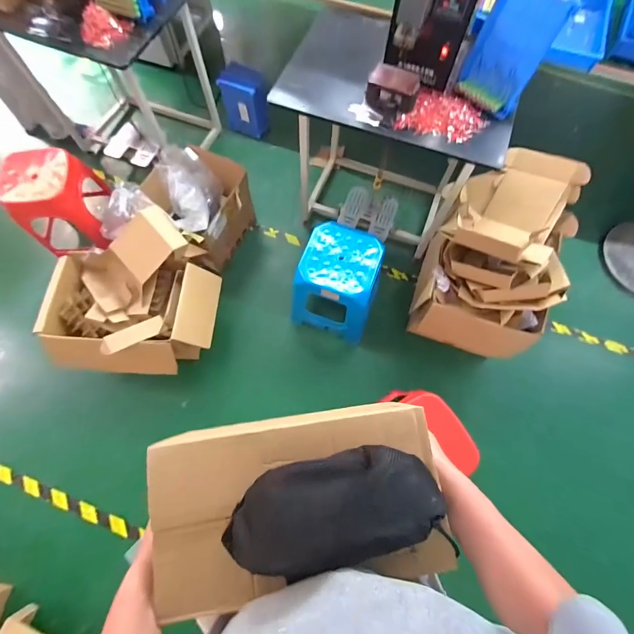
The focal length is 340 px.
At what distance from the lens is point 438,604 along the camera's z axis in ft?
0.980

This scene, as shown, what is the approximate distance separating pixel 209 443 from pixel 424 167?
1780 millimetres

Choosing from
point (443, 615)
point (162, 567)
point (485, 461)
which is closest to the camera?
point (443, 615)

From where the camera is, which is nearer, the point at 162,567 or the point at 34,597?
the point at 162,567

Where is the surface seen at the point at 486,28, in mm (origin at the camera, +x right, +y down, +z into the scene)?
(519, -886, 1029)

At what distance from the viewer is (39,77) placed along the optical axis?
1.853 metres

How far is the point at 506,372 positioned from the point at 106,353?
1933 mm

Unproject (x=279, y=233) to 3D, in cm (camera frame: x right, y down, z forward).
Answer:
(-20.3, -44.8, 180.2)

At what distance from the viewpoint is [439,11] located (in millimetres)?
952

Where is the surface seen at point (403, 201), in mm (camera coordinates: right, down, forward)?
(463, -614, 1785)

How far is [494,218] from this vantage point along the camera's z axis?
1320 mm

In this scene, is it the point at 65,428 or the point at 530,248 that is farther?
the point at 65,428

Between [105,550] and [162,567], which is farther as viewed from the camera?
[105,550]

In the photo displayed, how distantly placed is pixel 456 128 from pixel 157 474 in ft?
3.974

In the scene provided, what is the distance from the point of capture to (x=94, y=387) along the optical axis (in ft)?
4.713

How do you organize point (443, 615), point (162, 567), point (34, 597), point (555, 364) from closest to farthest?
point (443, 615)
point (162, 567)
point (34, 597)
point (555, 364)

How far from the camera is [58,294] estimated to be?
1.327 m

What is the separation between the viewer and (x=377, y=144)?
193.3 centimetres

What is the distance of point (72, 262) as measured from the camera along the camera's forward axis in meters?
1.387

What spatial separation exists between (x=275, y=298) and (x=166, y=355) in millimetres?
660

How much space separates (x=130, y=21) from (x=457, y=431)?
184.7 centimetres

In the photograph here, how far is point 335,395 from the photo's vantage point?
1810mm

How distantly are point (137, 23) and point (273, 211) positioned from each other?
0.884 metres
